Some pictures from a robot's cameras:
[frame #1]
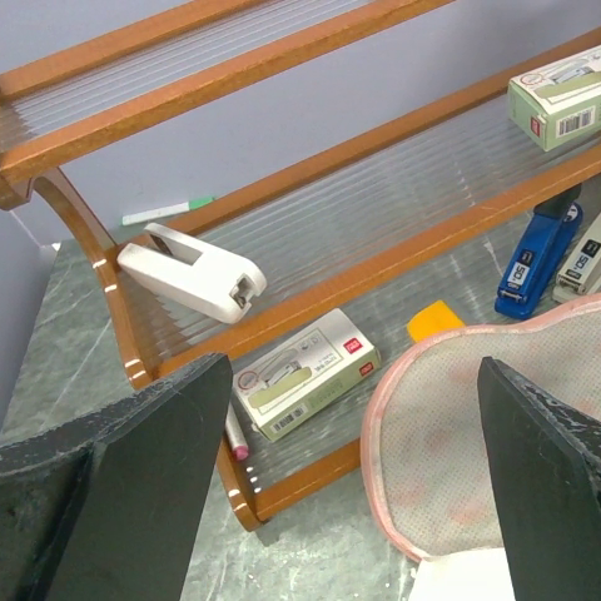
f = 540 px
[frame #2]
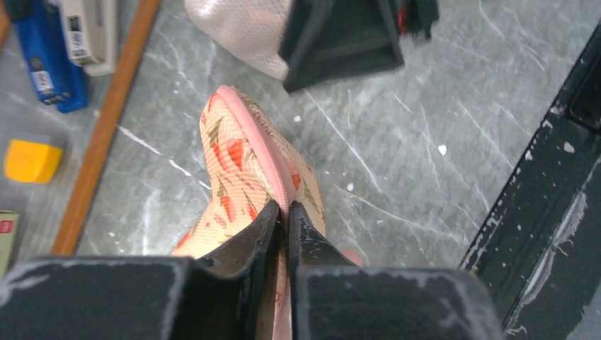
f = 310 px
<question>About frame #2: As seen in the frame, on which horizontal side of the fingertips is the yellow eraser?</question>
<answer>left</answer>
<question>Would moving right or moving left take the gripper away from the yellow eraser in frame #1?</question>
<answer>left</answer>
